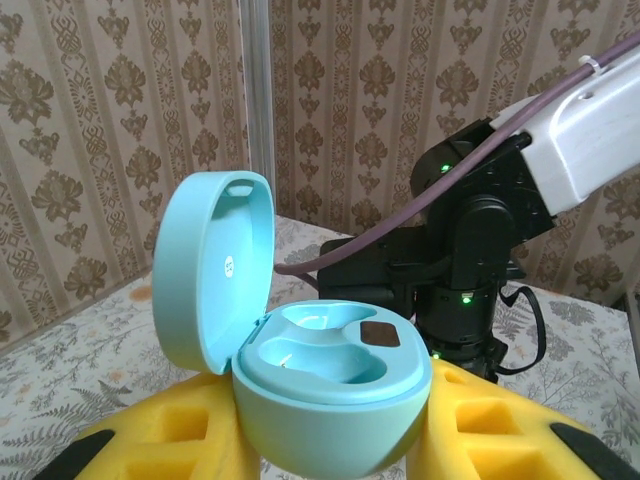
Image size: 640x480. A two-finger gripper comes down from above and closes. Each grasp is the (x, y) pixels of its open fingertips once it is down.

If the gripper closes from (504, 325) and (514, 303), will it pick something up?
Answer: Yes

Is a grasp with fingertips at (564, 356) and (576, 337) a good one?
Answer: No

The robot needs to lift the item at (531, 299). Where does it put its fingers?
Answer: [[498, 323], [553, 321]]

